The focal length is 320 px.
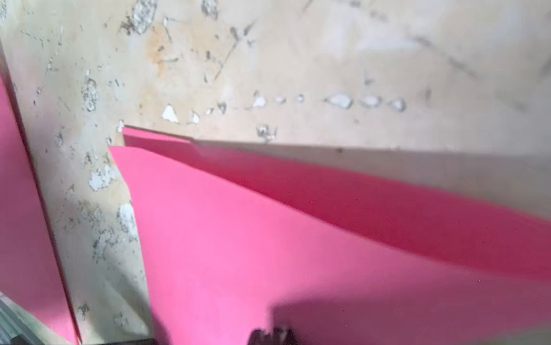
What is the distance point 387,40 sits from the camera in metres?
0.062

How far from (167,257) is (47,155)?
0.119 metres

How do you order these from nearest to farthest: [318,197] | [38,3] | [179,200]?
[318,197]
[179,200]
[38,3]

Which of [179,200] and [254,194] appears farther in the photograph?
[179,200]

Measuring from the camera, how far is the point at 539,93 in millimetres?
52

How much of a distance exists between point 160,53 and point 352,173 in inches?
2.88

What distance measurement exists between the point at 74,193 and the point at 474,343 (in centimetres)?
18.6

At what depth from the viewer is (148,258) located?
133 millimetres

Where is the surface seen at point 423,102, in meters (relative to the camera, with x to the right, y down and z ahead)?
(0.028, -0.013, 0.061)

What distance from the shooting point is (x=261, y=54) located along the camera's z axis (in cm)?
8.0

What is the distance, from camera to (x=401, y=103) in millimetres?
64

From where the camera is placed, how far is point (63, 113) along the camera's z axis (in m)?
0.157

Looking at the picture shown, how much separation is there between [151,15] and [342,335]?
104mm

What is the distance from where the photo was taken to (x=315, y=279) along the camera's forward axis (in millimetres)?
80

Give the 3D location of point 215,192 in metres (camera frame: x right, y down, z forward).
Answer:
(-0.018, 0.005, 0.096)

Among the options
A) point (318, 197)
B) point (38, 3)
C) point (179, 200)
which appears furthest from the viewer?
point (38, 3)

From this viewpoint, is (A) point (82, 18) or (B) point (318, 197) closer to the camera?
(B) point (318, 197)

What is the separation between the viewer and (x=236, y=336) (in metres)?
0.108

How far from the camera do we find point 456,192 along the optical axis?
0.062 meters

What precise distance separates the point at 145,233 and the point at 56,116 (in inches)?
3.48

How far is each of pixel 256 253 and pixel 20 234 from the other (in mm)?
208

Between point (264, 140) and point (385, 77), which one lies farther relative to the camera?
point (264, 140)

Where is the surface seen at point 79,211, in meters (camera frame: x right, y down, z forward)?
(-0.109, 0.020, 0.174)
